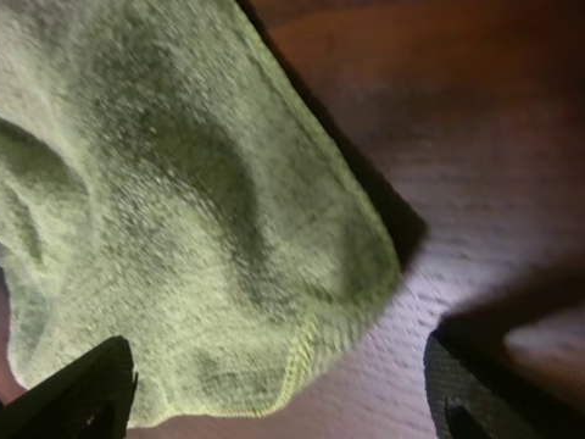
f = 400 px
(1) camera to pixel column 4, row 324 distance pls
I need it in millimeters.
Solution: Roughly 364 millimeters.
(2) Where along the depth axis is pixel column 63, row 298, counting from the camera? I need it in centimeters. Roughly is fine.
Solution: Roughly 14 centimeters.
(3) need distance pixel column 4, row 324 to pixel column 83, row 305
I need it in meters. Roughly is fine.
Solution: Roughly 0.31 meters.
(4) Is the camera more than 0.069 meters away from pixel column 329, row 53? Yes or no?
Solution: Yes.
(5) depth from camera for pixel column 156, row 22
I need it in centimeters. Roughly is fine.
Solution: Roughly 10 centimeters.
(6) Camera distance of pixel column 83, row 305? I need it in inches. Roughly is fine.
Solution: Roughly 5 inches.
